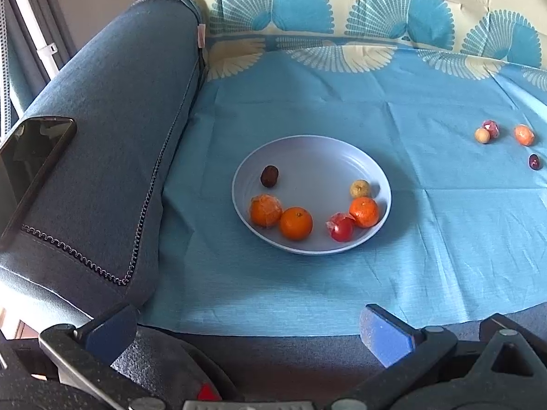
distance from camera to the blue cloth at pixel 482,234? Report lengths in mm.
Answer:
373 mm.
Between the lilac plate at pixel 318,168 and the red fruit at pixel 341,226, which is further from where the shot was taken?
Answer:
The lilac plate.
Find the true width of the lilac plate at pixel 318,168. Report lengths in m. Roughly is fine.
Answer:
0.20 m.
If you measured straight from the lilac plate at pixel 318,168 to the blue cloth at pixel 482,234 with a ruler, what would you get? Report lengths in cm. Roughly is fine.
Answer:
24 cm.
